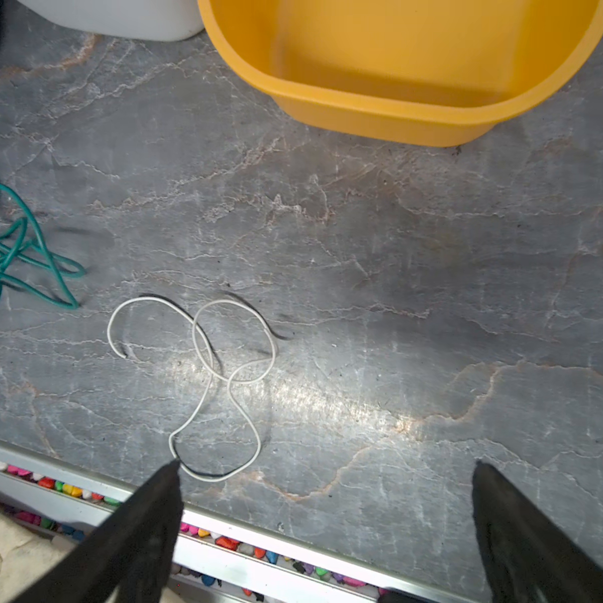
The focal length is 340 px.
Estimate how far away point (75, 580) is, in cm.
6.3
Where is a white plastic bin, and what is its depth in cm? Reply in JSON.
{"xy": [141, 19], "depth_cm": 18.2}
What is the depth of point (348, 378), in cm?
20.9
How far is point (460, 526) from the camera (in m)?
0.20
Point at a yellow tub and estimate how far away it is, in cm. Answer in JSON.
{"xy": [416, 72], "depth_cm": 19.0}
